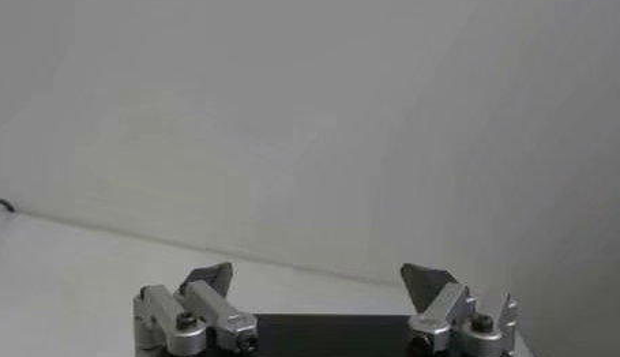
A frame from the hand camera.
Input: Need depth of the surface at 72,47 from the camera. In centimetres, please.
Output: ~55.4 centimetres
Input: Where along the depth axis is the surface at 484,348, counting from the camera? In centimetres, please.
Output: ~14.9 centimetres
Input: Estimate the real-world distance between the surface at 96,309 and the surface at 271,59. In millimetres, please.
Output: ~328 millimetres
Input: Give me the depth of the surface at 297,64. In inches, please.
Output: ~20.7 inches
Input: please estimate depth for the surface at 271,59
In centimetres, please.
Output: ~52.7 centimetres
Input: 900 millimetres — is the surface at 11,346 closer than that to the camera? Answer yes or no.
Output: yes
